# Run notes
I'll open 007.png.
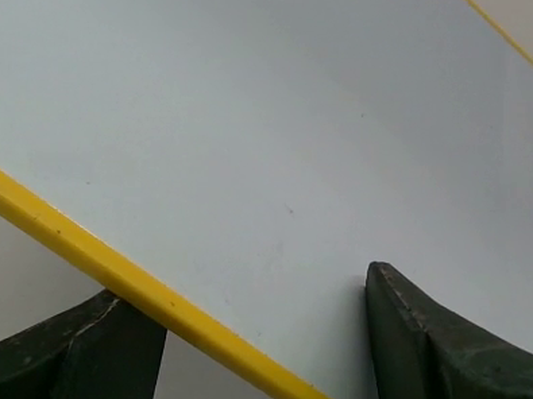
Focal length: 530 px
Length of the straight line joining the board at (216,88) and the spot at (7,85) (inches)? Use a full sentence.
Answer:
A string stretched from the board at (216,88) to the spot at (7,85) would measure 2.1 inches.
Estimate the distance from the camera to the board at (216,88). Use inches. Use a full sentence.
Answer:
Relative to the camera, the board at (216,88) sits at a depth of 5.8 inches.
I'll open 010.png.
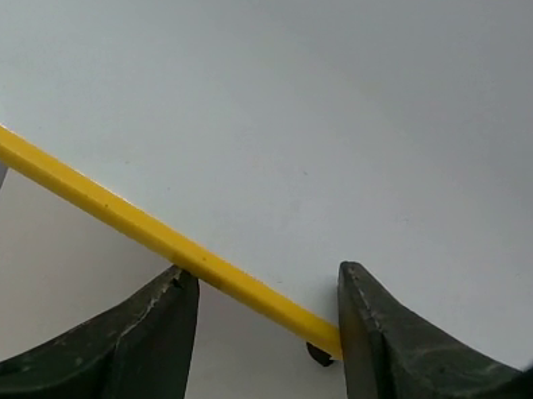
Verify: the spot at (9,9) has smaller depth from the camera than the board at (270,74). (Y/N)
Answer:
Y
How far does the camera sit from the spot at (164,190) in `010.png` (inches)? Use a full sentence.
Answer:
Measured from the camera, the spot at (164,190) in `010.png` is 5.3 inches away.
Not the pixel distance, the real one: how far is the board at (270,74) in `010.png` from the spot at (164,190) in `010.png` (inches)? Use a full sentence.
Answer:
The estimated distance from the spot at (164,190) in `010.png` to the board at (270,74) in `010.png` is 2.5 inches.
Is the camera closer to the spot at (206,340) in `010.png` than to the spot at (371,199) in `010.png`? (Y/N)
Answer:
N
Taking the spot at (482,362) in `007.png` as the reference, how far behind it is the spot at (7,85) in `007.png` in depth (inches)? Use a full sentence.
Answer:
Behind the spot at (482,362) in `007.png`, at a greater camera distance, sits the spot at (7,85) in `007.png`, by 1.3 inches.
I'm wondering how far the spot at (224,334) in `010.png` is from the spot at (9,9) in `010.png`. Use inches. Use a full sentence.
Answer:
The 3D distance between the spot at (9,9) in `010.png` and the spot at (224,334) in `010.png` comes to 8.2 inches.
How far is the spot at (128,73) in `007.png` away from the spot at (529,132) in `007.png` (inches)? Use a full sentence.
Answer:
As the crow flies, the spot at (128,73) in `007.png` to the spot at (529,132) in `007.png` is 9.3 inches.
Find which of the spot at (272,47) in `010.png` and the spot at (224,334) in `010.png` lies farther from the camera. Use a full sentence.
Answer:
Seen from the camera, of the spot at (272,47) in `010.png` and the spot at (224,334) in `010.png` the further one is the spot at (224,334) in `010.png`.
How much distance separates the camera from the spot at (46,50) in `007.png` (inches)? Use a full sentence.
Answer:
From the lens, the spot at (46,50) in `007.png` is about 4.7 inches away.
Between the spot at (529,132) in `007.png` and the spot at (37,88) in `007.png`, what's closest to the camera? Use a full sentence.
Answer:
Of the two, the spot at (529,132) in `007.png` and the spot at (37,88) in `007.png`, the one nearest the camera is the spot at (37,88) in `007.png`.
